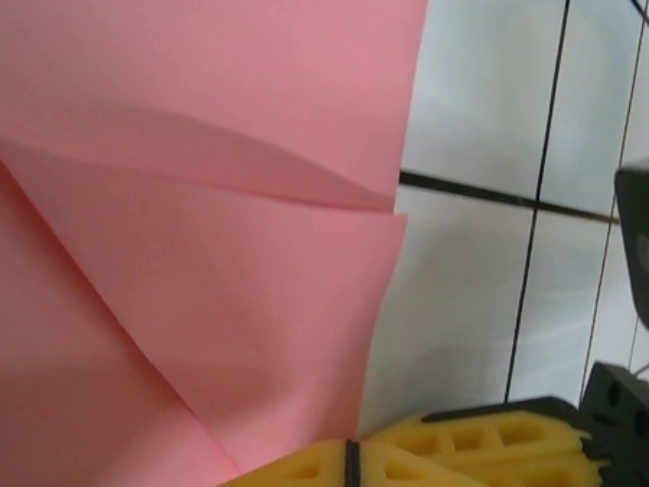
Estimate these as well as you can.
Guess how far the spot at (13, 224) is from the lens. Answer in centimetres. 7.6 cm or so.
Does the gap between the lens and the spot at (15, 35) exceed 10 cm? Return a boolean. false
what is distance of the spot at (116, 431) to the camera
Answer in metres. It's about 0.092 m away.
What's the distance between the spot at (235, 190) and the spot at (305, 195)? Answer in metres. Close to 0.018 m.
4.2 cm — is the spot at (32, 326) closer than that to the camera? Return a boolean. false
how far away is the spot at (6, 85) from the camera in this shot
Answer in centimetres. Roughly 7.4 cm.
